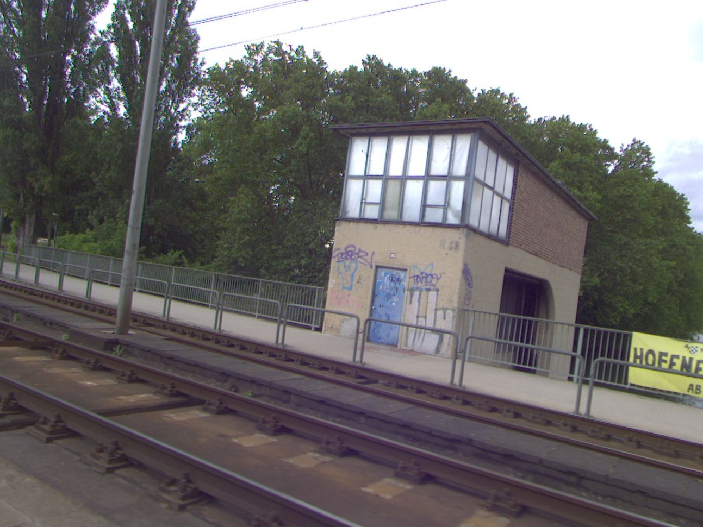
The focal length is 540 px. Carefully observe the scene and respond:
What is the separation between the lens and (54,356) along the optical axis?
7.09 m

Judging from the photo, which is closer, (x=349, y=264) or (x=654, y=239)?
(x=349, y=264)

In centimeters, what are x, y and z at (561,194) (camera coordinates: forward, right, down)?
(1842, 740, -234)

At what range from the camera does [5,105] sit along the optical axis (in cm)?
3544

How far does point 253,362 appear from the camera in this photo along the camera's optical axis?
784 centimetres

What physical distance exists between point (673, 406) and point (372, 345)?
6922 millimetres

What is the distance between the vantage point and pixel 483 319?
13.8 m

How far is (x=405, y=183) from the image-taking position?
45.7 ft

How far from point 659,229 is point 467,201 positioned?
183ft

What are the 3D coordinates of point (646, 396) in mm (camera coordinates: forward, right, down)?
(10130, 5893, 2545)

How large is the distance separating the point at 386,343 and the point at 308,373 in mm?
5546

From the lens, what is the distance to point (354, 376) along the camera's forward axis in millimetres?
8395

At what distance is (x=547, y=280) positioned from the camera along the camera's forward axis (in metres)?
18.3

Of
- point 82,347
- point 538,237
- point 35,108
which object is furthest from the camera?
point 35,108

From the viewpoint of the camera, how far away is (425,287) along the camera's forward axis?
43.0 ft

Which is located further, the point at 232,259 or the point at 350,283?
the point at 232,259

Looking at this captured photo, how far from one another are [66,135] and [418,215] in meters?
32.5

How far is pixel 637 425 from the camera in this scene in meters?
7.55

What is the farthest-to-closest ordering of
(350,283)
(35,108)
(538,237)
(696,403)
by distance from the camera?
(35,108), (538,237), (350,283), (696,403)

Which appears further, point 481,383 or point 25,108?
point 25,108

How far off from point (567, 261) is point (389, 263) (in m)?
9.72

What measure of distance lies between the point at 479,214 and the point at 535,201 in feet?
10.7

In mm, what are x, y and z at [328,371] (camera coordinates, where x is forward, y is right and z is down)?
(8919, -359, 1737)
